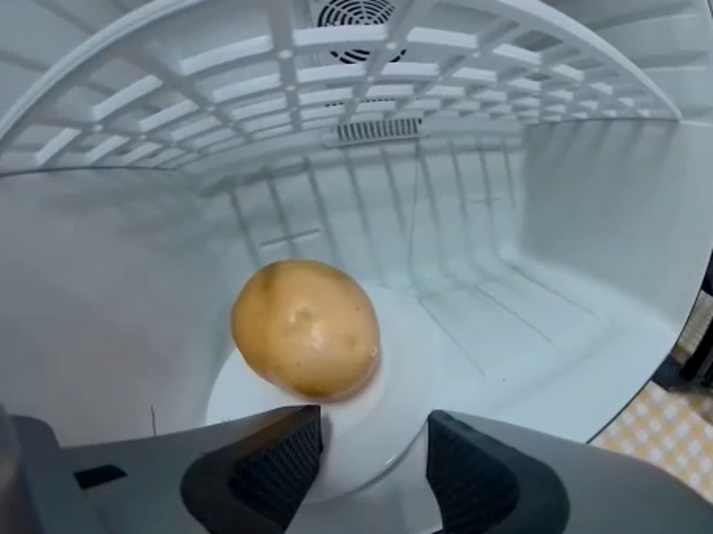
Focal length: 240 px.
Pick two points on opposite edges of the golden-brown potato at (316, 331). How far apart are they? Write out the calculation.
Real size ≈ 8.5 cm
Opposite edges: (236, 302), (378, 354)
Size in pixels = sqrt((378 - 236)^2 + (354 - 302)^2) = 151 px
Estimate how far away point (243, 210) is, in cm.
19.1
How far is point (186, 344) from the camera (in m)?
0.132
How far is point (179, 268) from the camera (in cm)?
14.1
